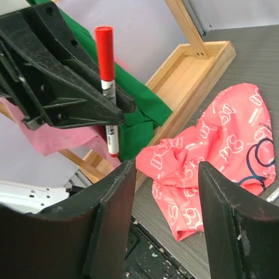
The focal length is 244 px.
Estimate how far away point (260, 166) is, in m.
0.459
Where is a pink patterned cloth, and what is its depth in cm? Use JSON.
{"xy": [222, 152], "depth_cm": 49.0}
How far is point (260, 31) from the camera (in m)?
0.773
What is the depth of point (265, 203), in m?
0.082
